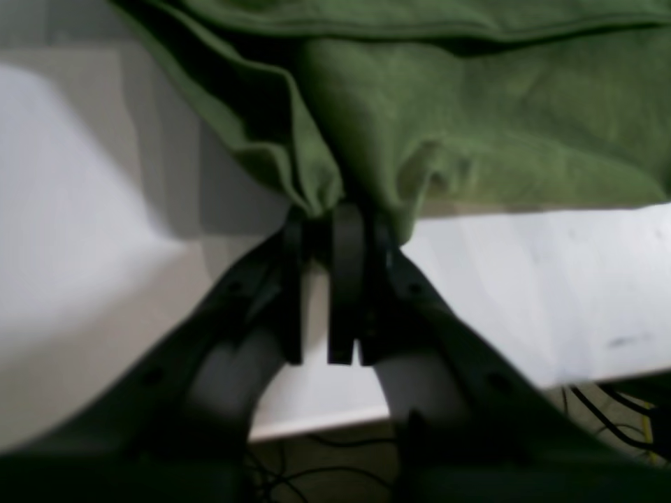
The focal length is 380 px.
Query: How far does the camera sit from the spot at (156, 188)? I need it in cm.
Result: 12.1
Query: So is the spot at (107, 147) further from the camera than 26 centimetres, would you say? Reply YES or NO.
Result: NO
Query: From this vantage point, how far off is the spot at (97, 190)? I need it in cm.
Result: 12.0
